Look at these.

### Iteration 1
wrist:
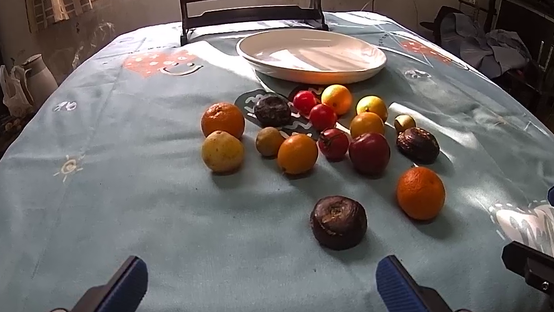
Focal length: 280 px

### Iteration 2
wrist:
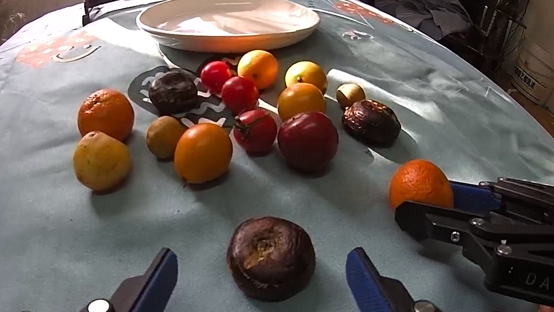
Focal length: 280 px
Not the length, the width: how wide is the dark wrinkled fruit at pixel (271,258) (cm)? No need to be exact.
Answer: 4 cm
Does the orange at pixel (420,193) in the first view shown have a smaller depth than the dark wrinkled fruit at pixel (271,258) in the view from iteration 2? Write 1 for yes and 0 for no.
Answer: 0
